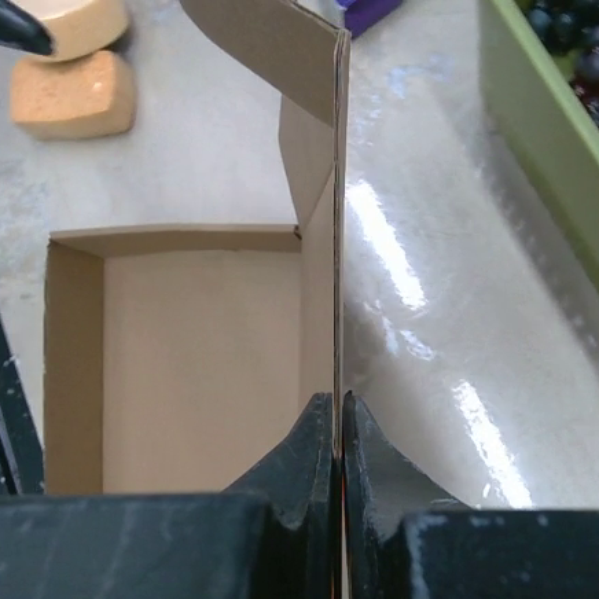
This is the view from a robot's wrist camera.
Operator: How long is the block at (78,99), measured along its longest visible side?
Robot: 114 millimeters
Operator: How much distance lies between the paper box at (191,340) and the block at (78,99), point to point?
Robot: 251 millimeters
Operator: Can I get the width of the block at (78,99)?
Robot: 67 millimeters
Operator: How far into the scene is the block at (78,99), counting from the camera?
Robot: 480 millimeters
